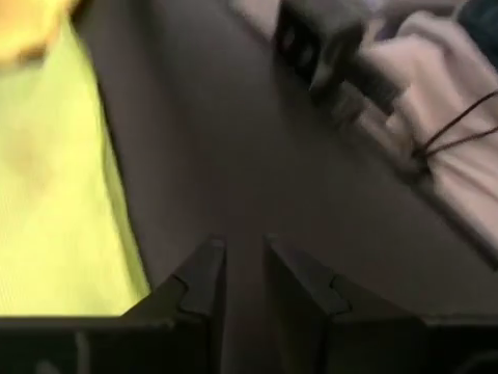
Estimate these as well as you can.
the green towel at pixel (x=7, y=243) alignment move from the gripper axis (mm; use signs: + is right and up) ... (-116, -28)
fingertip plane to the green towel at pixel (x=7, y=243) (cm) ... 5.4
